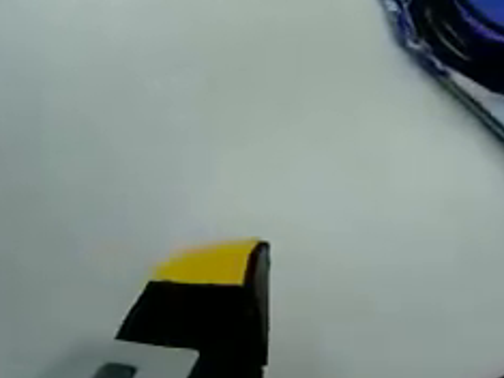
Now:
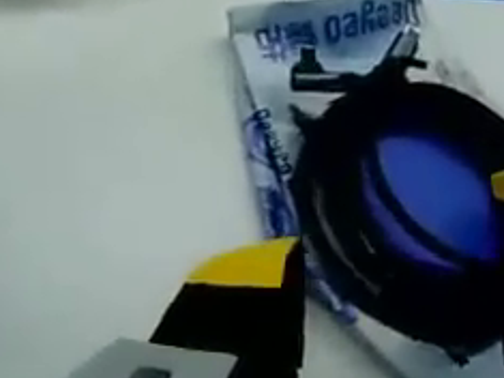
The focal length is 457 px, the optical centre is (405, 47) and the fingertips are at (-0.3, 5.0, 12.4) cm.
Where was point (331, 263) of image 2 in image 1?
[441, 49]
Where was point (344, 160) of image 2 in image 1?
out of view
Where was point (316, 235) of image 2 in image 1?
[429, 35]
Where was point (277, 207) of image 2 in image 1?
[402, 23]
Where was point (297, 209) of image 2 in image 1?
[413, 21]
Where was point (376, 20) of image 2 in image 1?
out of view
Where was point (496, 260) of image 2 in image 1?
out of view
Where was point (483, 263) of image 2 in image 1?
out of view
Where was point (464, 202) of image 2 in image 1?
out of view
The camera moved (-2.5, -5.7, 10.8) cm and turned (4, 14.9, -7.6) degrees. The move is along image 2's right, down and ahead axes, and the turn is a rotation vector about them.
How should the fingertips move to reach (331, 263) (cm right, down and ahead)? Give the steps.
In image 1: (441, 49)
Lens distortion: too large to triangulate
Depth ≈ 13.8 cm
Right of the camera ≈ -2.4 cm
Down from the camera ≈ 7.1 cm
From the fingertips = (right, down, depth) − fingertips = (-2.4, 7.1, 13.8) − (-0.3, 5.0, 12.4) = (-2.1, 2.1, 1.4) cm
Between the fingers? no
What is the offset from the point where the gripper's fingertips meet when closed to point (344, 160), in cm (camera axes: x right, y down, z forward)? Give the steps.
In image 1: out of view, so can't triangulate
Depth ≈ 15.3 cm
Right of the camera = (x − centre x) × depth / focal length = (344 − 405) × 15.3 / 457 = -2.0 cm
Down from the camera = (y − centre y) × depth / focal length = (160 − 47) × 15.3 / 457 = 3.8 cm
From the fingertips = (right, down, depth) − fingertips = (-2.0, 3.8, 15.3) − (-0.3, 5.0, 12.4) = (-1.7, -1.2, 2.9) cm
Between the fingers? no
